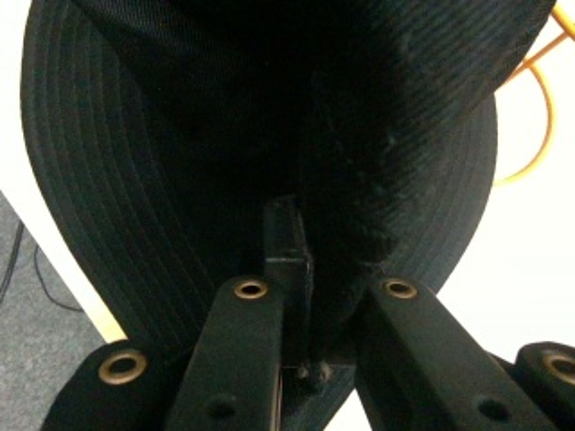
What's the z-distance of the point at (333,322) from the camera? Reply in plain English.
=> The depth is 8.5 centimetres.
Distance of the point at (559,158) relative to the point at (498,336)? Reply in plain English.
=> Somewhere around 18.1 centimetres.
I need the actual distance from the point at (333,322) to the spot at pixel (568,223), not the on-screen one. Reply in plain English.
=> Just about 38.7 centimetres.
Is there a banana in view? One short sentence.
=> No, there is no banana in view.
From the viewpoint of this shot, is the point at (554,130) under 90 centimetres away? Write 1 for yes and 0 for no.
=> 1
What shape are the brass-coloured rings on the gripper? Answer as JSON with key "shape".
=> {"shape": "round"}
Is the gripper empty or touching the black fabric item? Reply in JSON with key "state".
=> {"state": "touching the black fabric item"}
